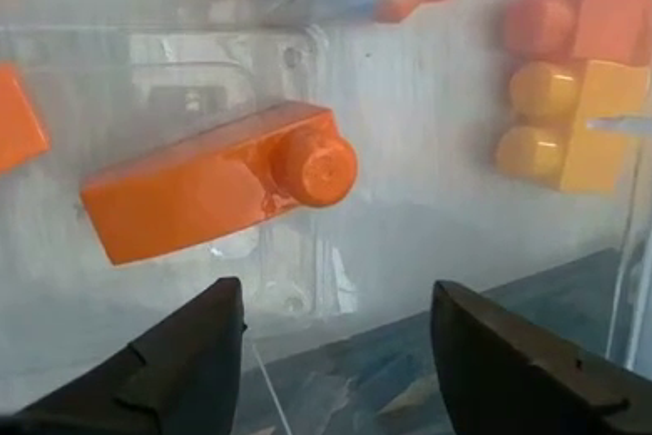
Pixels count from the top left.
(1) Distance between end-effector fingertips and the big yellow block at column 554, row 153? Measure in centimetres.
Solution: 19.8 cm.
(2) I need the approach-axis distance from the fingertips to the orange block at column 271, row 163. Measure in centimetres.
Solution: 9.0 cm.
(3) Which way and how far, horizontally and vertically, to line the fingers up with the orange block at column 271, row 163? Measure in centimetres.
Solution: Left by 1.7 cm; up by 0.4 cm.
